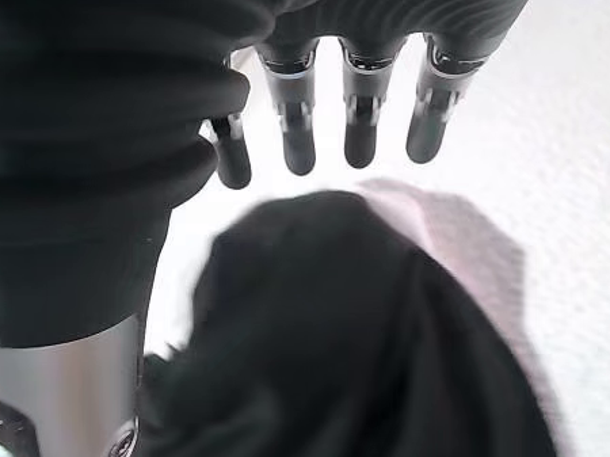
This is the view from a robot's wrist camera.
How far off is the point at 472,54 from whoever took this picture (inches)? 4.4
which is deeper the point at 399,94 or the point at 484,183 point at 399,94
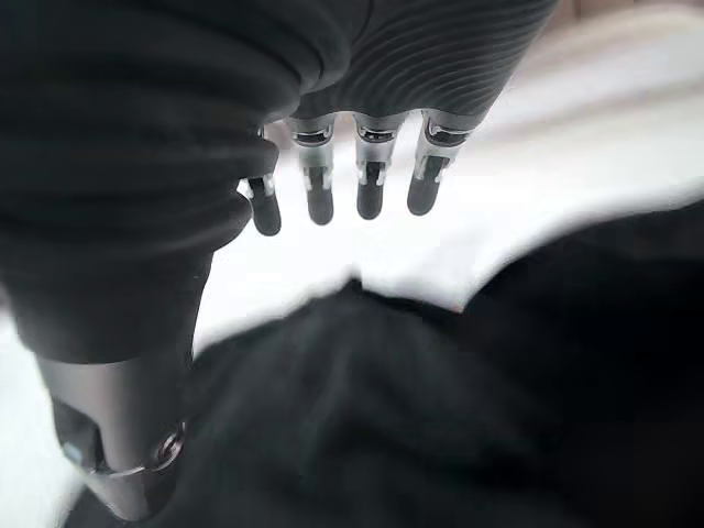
How far off is the point at 606,416 from whoever took this picture (inches)? 4.3
which is deeper the point at 590,262 or the point at 480,491 point at 590,262
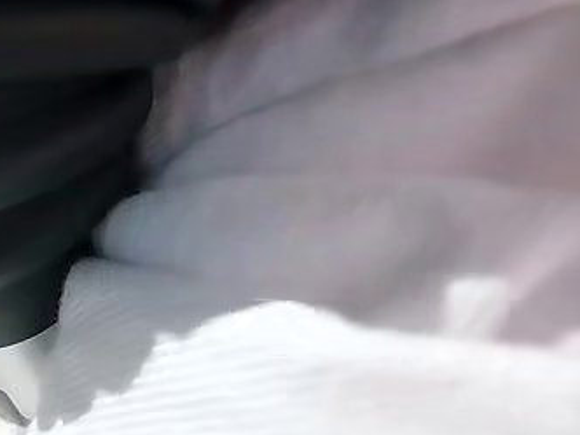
How far off is the point at 0,105 from whoever took this picture (inches)? 2.4
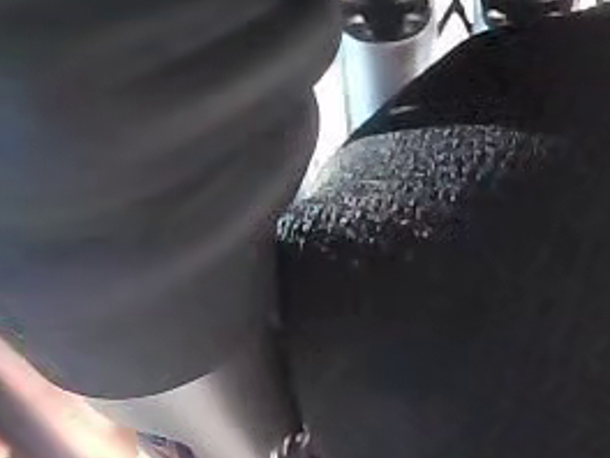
How far off is the point at 574,396 from whoever took this picture (inches)? 2.7
